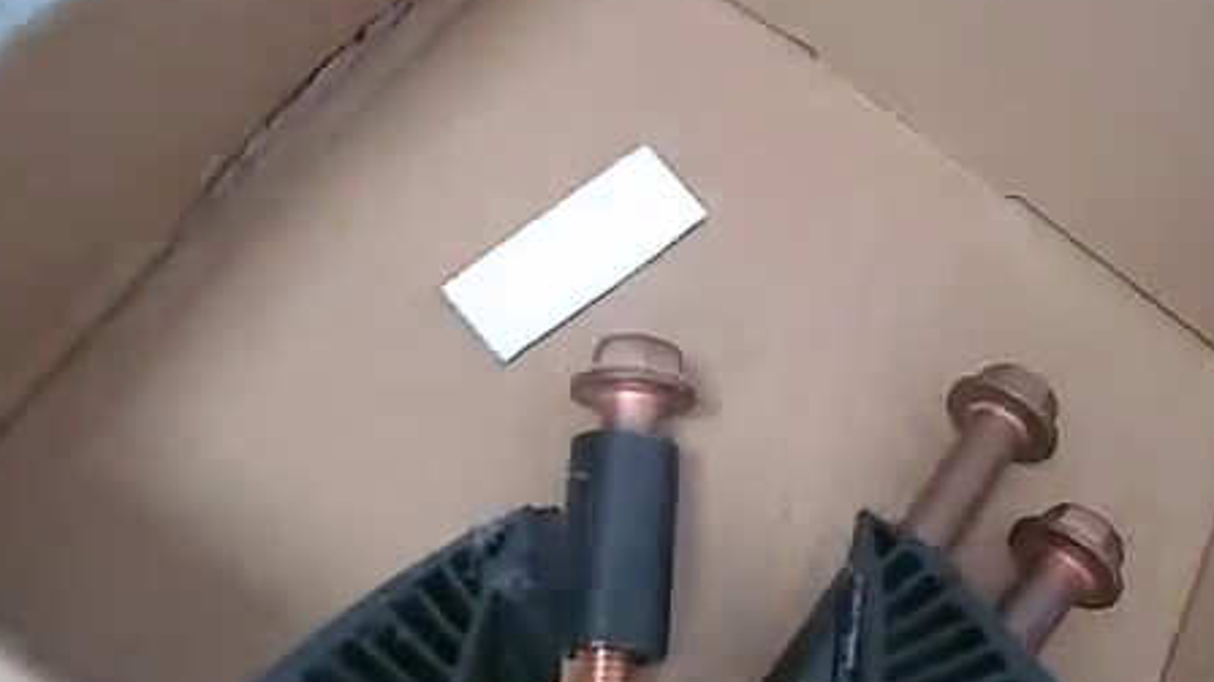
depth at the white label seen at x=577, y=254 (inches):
8.5
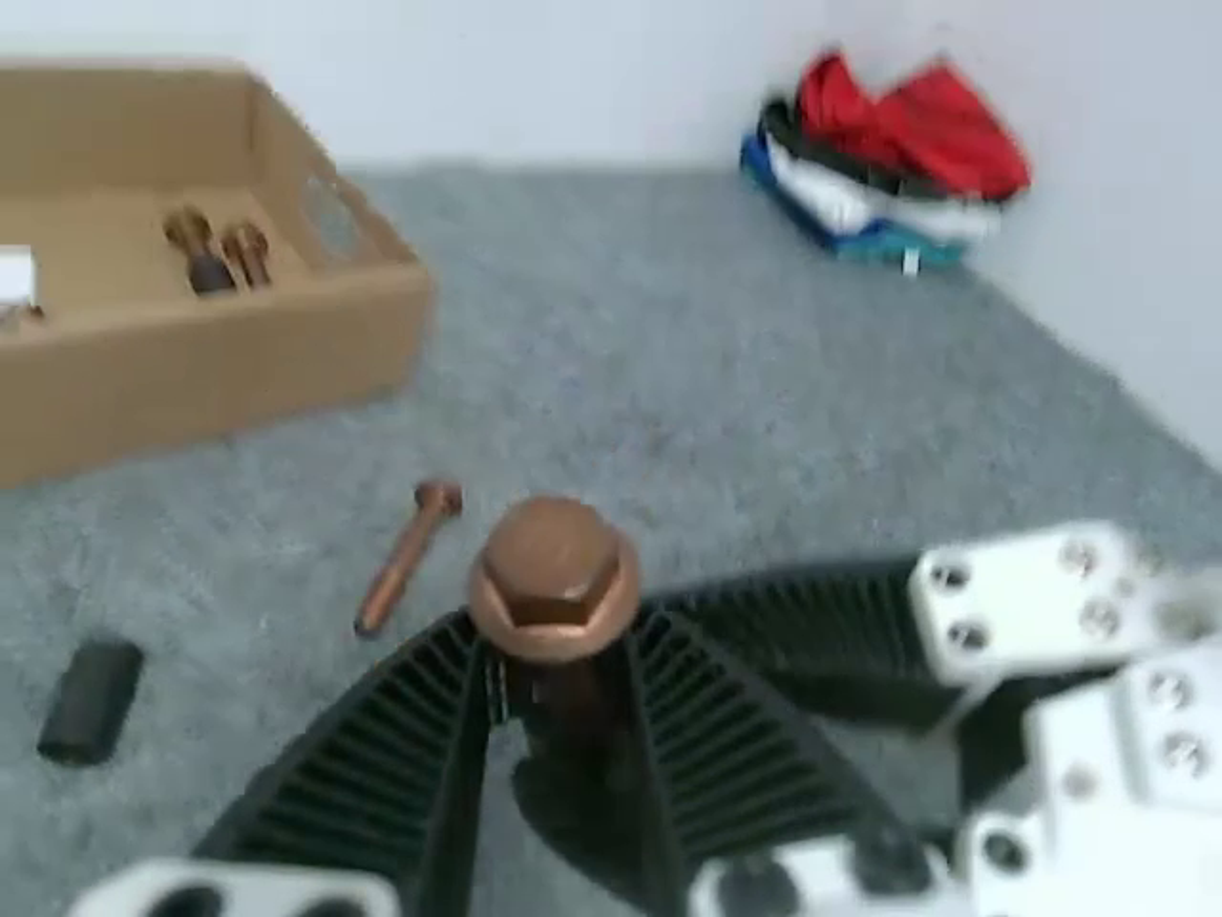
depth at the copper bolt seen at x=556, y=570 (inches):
4.3
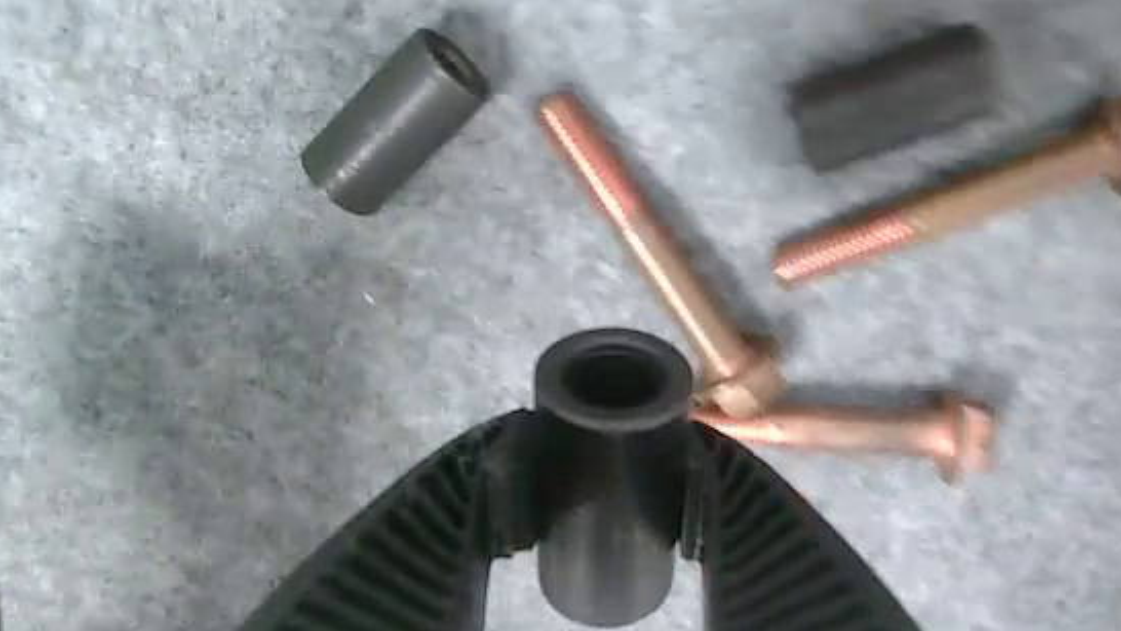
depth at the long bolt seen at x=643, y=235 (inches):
7.2
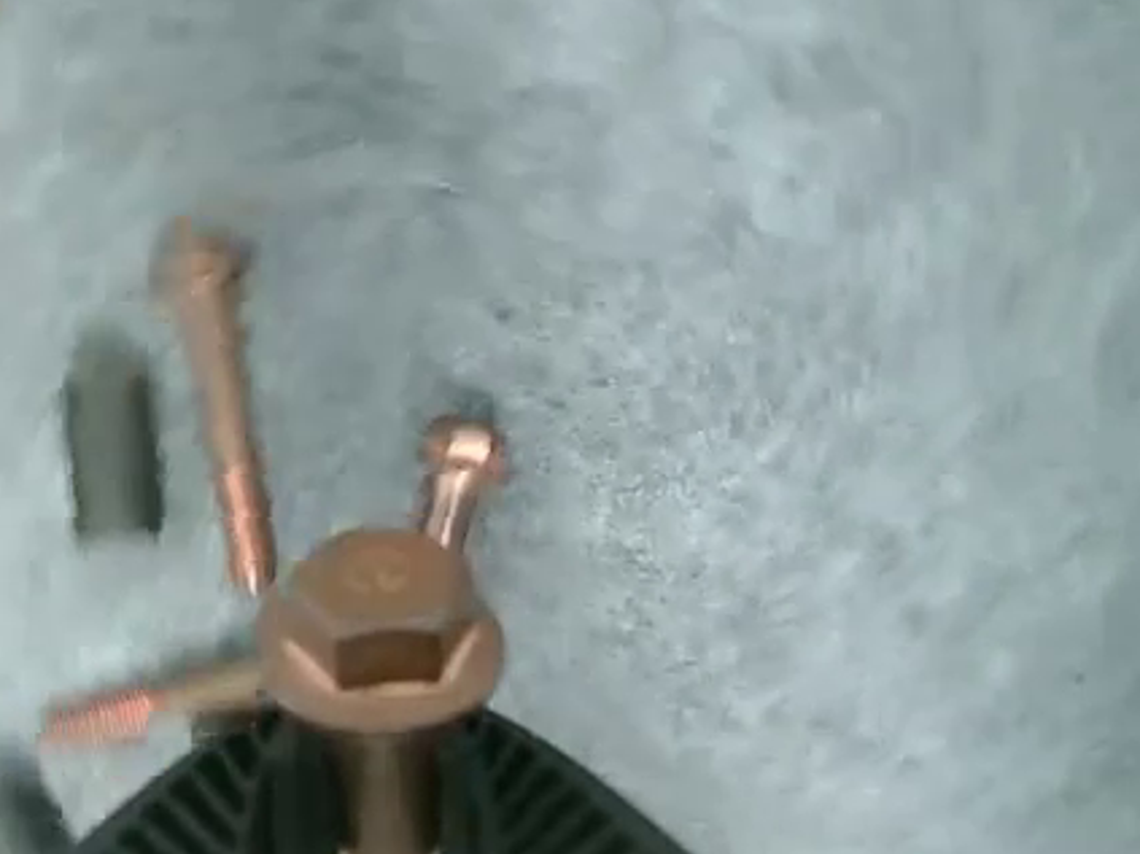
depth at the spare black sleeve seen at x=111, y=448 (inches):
9.6
